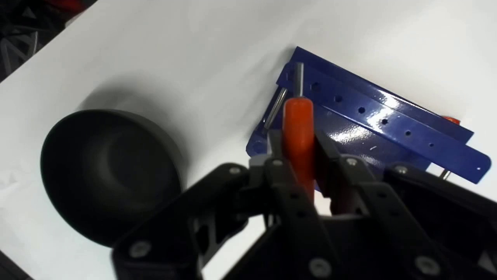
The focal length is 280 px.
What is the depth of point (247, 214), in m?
0.123
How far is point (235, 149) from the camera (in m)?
0.359
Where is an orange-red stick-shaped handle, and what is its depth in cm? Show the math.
Pixel: (298, 120)
Endpoints: (282, 132), (313, 131)
Apparent size = √((313 − 282)² + (132 − 131)²) = 31 px
True size ≈ 1.7 cm
Distance from the camera = focal length × true size ÷ apparent size = 280 × 1.7 ÷ 31 = 15.4 cm
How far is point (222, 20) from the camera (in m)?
0.332
